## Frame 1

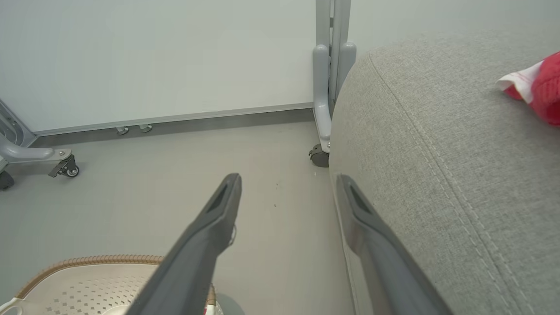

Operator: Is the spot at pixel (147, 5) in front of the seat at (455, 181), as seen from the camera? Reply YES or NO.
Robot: NO
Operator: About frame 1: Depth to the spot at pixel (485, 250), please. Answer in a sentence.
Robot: The camera is 127 mm from the spot at pixel (485, 250).
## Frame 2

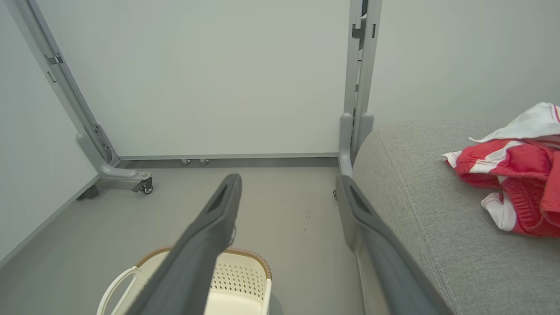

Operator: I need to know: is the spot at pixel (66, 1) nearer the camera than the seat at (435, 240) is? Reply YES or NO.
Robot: NO
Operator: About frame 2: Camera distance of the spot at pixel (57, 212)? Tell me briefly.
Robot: Close to 747 mm.
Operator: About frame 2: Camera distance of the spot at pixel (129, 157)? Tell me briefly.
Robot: Looks like 1012 mm.
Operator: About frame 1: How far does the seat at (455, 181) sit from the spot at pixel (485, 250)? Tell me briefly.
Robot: Close to 47 mm.
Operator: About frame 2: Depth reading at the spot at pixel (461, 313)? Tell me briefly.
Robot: About 213 mm from the camera.
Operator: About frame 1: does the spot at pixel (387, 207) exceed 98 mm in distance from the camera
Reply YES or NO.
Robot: YES
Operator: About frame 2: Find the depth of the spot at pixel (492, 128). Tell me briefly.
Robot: 408 mm from the camera.
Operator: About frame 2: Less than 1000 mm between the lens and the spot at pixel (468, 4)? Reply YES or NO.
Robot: YES
